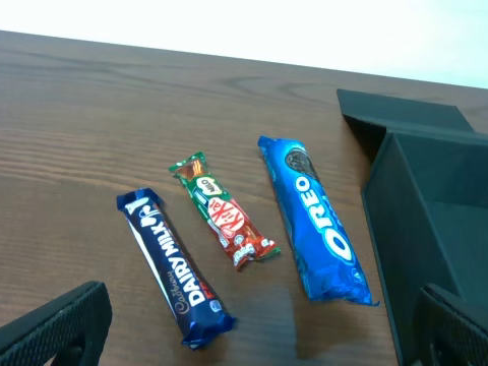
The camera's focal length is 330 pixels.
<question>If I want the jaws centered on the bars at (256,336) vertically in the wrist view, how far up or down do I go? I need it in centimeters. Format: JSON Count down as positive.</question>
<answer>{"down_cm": 12.5}</answer>
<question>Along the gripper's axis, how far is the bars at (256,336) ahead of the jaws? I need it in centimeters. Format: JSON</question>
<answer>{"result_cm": 8.9}</answer>
